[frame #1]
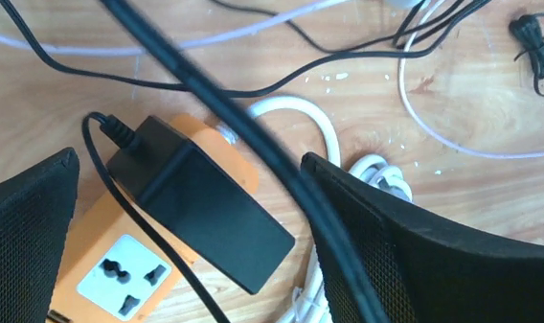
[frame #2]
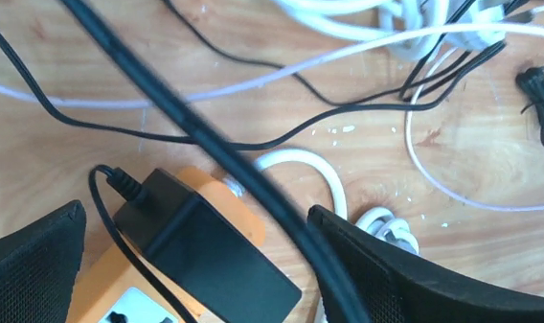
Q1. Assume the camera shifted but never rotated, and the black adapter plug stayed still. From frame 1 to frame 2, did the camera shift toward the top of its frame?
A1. yes

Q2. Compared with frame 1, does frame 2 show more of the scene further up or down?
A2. up

